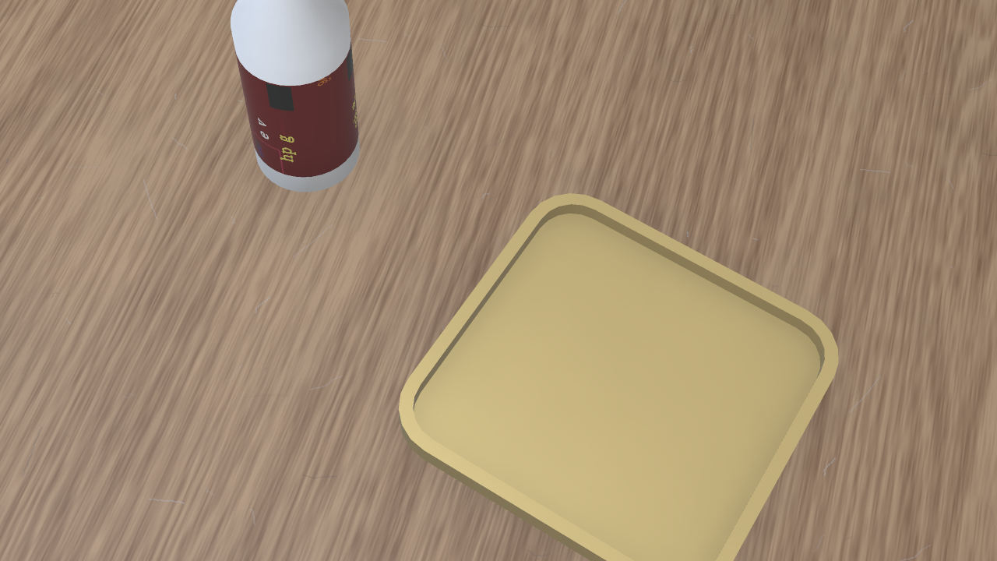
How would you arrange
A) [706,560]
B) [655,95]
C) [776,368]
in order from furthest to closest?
[655,95] > [776,368] > [706,560]

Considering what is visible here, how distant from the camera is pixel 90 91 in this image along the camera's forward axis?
777 mm

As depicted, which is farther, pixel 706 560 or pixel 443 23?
pixel 443 23

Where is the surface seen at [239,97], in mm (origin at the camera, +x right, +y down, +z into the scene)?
(-152, -108, 780)

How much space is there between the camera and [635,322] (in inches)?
28.04

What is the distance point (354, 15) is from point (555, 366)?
26.7 cm

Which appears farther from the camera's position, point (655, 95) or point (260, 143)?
point (655, 95)

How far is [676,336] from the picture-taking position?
70.9 centimetres

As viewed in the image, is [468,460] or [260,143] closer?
[468,460]

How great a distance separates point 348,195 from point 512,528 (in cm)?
21.5

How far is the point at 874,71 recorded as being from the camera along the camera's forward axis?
81.0 centimetres

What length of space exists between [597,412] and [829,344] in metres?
0.13

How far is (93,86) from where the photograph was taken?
779 mm

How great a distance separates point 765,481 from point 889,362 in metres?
0.11

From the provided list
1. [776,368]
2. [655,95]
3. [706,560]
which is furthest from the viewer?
[655,95]

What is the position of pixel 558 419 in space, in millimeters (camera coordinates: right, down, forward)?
(31, 71, 682)

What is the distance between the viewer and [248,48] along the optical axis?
2.144 ft

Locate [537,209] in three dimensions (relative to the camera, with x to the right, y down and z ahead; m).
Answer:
(0.022, -0.039, 0.734)

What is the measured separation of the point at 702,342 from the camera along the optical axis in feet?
2.32

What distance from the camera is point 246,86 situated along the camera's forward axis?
0.69 meters

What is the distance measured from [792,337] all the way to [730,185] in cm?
10.3

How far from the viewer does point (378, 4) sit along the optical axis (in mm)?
820

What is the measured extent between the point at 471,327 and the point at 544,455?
0.267 ft
